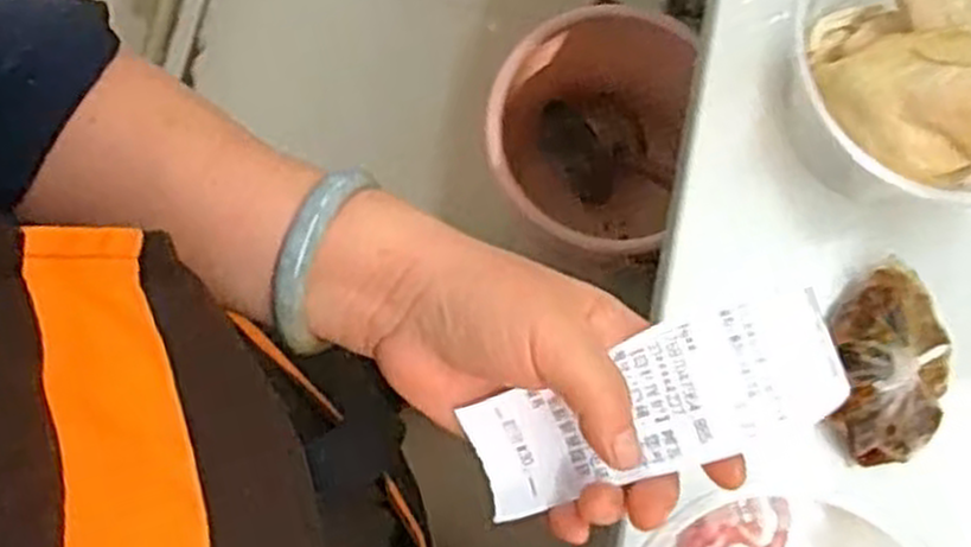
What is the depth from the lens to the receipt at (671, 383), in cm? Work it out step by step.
Edges: (477, 458), (836, 351)
Actual size across the view ≈ 14.3 cm
Size in pixels = √((836 − 477)² + (458 − 351)²) = 375 px
Focal length ≈ 930 px
Depth = focal length × actual size / size in pixels = 930 × 14.3 / 375 = 35.5 cm
